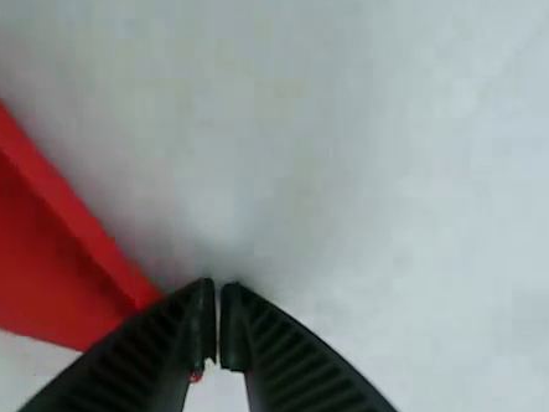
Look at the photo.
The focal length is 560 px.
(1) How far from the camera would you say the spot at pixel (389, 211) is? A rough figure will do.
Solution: about 4 in
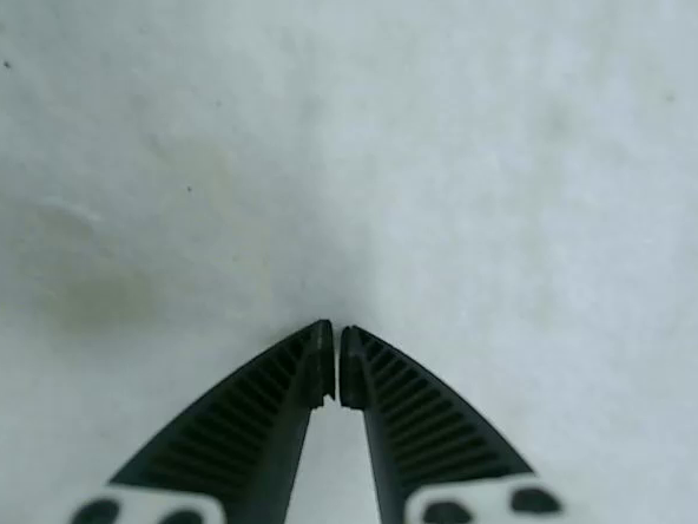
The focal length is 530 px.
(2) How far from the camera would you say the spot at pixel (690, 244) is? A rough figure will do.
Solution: about 4 in
